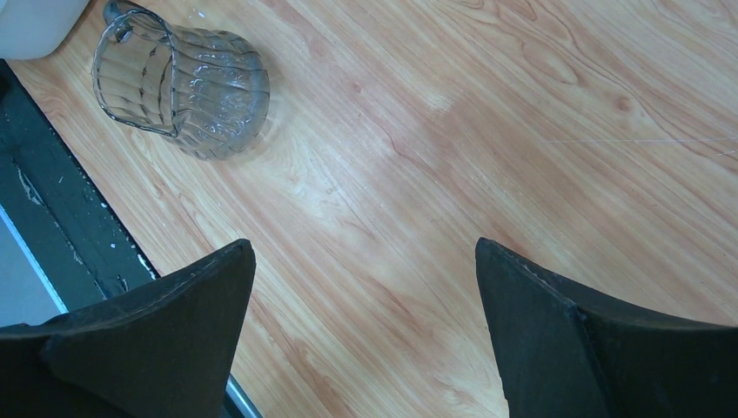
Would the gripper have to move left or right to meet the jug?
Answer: Left.
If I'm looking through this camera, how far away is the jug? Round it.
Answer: 24 cm.
